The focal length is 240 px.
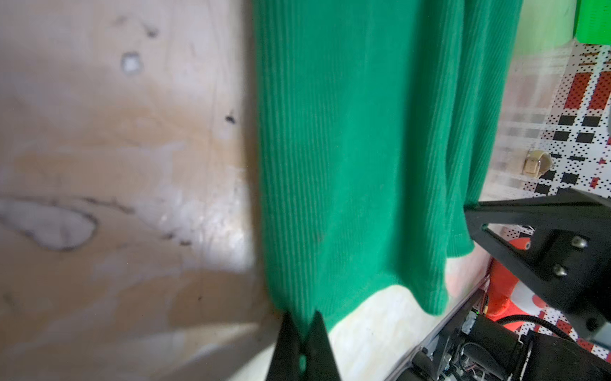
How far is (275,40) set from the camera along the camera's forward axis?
5.9cm

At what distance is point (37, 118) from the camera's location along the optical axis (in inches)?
1.57

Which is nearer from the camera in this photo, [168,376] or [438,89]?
[168,376]

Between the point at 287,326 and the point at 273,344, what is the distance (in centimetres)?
2.3

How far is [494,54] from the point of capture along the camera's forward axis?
13.9cm

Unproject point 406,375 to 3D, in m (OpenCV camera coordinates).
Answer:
(0.095, 0.163, 0.225)

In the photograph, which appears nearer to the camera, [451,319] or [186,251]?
[186,251]

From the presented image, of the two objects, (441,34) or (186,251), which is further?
(441,34)

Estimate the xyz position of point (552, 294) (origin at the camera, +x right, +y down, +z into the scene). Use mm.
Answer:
(169, 67, 166)

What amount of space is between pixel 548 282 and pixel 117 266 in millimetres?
242

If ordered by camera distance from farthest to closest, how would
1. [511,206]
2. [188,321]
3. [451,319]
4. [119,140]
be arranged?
[451,319] → [511,206] → [188,321] → [119,140]

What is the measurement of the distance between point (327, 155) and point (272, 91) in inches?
1.04

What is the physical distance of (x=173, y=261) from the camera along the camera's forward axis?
62 mm

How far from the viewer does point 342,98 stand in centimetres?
7.5

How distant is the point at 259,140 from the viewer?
6.8cm

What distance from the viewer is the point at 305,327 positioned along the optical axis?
3.47 inches

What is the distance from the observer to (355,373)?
0.545 ft

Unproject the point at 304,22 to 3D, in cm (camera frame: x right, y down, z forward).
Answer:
(0.0, -4.1, 6.2)

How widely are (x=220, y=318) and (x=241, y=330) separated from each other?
0.039 ft

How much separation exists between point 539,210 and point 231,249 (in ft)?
0.674

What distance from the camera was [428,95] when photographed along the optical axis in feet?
0.322

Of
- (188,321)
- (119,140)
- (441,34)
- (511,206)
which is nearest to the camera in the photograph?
(119,140)
